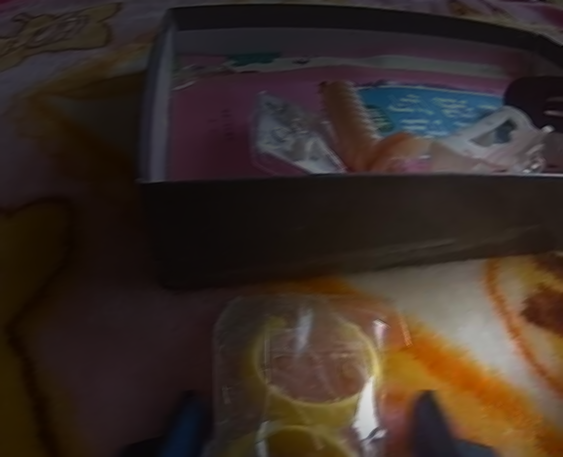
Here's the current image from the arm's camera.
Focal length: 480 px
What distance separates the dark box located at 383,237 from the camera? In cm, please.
15.0 cm

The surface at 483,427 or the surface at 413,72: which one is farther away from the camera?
the surface at 413,72

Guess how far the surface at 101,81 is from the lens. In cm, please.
28.8 cm

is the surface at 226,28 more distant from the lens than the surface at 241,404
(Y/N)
Y

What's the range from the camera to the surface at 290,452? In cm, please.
9.8 cm

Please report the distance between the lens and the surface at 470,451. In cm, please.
8.2 cm

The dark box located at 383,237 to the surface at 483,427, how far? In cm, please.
6.7 cm

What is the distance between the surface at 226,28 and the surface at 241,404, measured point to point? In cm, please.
27.4 cm

